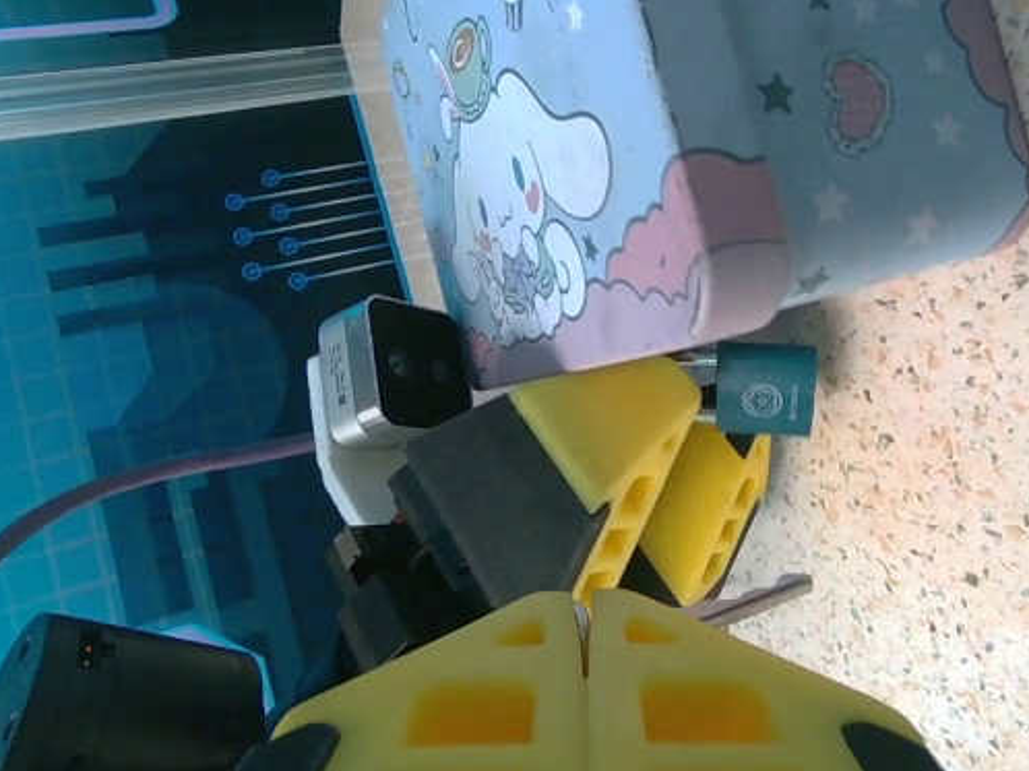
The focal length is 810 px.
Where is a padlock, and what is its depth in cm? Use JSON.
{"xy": [765, 389], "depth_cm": 20.4}
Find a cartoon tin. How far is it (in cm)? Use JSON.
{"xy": [738, 79], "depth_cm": 12.4}
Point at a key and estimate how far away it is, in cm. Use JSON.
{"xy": [759, 600], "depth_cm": 24.6}
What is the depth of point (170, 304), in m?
0.75
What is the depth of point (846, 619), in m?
0.23
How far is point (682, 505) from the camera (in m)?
0.22
